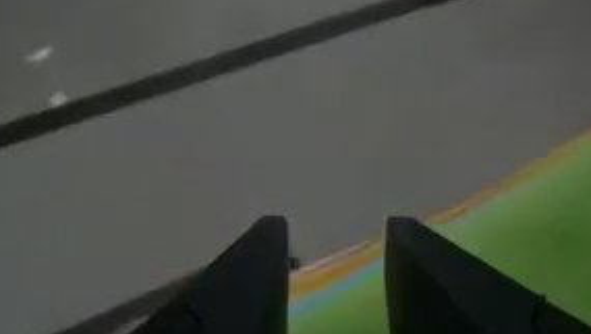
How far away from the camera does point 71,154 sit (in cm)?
160.0

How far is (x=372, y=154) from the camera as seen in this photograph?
5.036 feet

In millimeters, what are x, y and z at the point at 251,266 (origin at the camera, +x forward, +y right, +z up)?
(85, -5, -12)

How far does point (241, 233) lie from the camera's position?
4.693 ft

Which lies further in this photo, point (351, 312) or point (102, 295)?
point (102, 295)

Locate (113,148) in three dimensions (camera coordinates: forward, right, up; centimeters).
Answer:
(160.6, -43.8, 4.6)

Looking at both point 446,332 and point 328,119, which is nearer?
point 446,332

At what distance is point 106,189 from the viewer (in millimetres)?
1531

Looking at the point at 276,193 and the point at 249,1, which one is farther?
the point at 249,1

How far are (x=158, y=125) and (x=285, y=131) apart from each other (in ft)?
1.02

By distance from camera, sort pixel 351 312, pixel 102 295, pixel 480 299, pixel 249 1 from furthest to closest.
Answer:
pixel 249 1 → pixel 102 295 → pixel 351 312 → pixel 480 299

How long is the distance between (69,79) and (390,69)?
83.9cm

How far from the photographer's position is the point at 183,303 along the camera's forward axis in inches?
2.89

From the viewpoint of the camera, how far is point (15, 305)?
4.448ft

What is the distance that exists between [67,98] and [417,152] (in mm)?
892

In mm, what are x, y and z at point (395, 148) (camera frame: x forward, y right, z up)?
(1544, 227, 44)

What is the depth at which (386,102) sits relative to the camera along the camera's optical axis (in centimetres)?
163.6

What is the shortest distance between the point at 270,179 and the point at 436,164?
372 millimetres

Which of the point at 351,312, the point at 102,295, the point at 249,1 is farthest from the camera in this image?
the point at 249,1

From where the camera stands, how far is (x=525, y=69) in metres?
1.68

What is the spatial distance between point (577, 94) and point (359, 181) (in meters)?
0.59

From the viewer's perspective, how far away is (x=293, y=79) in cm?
170.0

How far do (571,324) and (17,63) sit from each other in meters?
1.93
